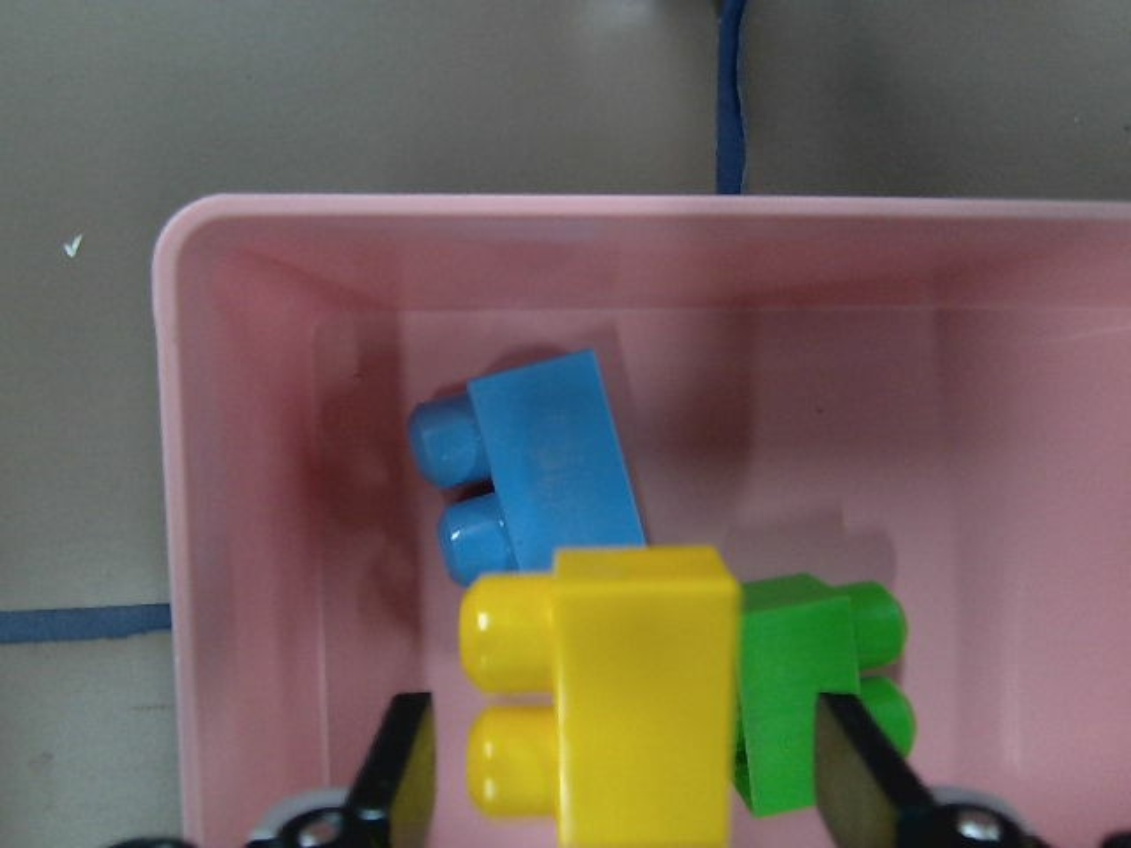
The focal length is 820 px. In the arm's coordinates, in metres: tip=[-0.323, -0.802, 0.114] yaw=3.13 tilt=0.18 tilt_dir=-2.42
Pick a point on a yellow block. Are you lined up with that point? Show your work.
Yellow block: at (626, 635)
Where the gripper would land: (628, 711)
Error right in the picture ≈ 0.000 m
Error up in the picture ≈ 0.016 m
Picture right, in the arm's axes = (cos(yaw), sin(yaw)) = (cos(3.13), sin(3.13)) = (-1.000, 0.012)
Picture up, in the arm's axes = (-sin(yaw), cos(yaw)) = (-0.012, -1.000)
Move = error right * picture right + error up * picture up = 0.000 * (-1.000, 0.012) + 0.016 * (-0.012, -1.000) = (0.000, -0.016) m
Goal = tip + move = (-0.323, -0.802) + (0.000, -0.016) = (-0.323, -0.818) m
Distance to move = sqrt(0.000^2 + (-0.016)^2) = 0.016 m
Lined up (within 0.02 m)? 0.016 < 0.02, so yes
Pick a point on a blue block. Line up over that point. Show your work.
Blue block: at (532, 431)
Where the gripper would land: (628, 711)
Error right in the picture ≈ -0.013 m
Error up in the picture ≈ 0.058 m
Picture right, in the arm's axes = (cos(yaw), sin(yaw)) = (cos(3.13), sin(3.13)) = (-1.000, 0.012)
Picture up, in the arm's axes = (-sin(yaw), cos(yaw)) = (-0.012, -1.000)
Move = error right * picture right + error up * picture up = -0.013 * (-1.000, 0.012) + 0.058 * (-0.012, -1.000) = (0.012, -0.058) m
Goal = tip + move = (-0.323, -0.802) + (0.012, -0.058) = (-0.311, -0.860) m
Distance to move = sqrt(0.012^2 + (-0.058)^2) = 0.059 m
Lined up before moving (within 0.02 m)? 0.059 >= 0.02, so no
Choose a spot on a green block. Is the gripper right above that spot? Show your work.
Green block: at (810, 636)
Where the gripper would land: (628, 711)
Error right in the picture ≈ 0.069 m
Error up in the picture ≈ -0.005 m, after correcting for the viewing angle (in raw pixels, the point is above the landing spot)
Picture right, in the arm's axes = (cos(yaw), sin(yaw)) = (cos(3.13), sin(3.13)) = (-1.000, 0.012)
Picture up, in the arm's axes = (-sin(yaw), cos(yaw)) = (-0.012, -1.000)
Move = error right * picture right + error up * picture up = 0.069 * (-1.000, 0.012) + (-0.005) * (-0.012, -1.000) = (-0.069, 0.006) m
Goal = tip + move = (-0.323, -0.802) + (-0.069, 0.006) = (-0.392, -0.796) m
Distance to move = sqrt((-0.069)^2 + 0.006^2) = 0.069 m
Lined up (within 0.02 m)? 0.069 >= 0.02, so no
